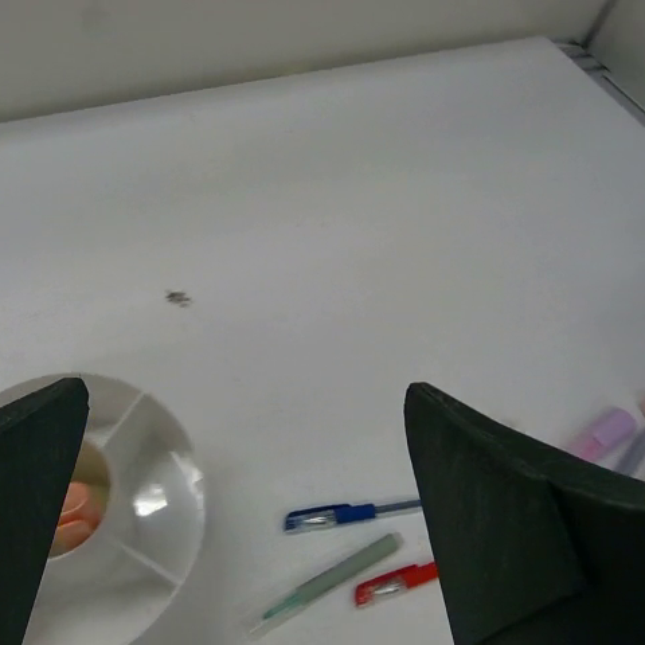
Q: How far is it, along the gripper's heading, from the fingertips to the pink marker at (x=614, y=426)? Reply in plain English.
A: The approach-axis offset between the TCP and the pink marker at (x=614, y=426) is 4.6 inches.
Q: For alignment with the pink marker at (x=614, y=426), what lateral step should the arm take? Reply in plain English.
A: Laterally, the pink marker at (x=614, y=426) lies away from the gripper tips by 10.9 inches right.
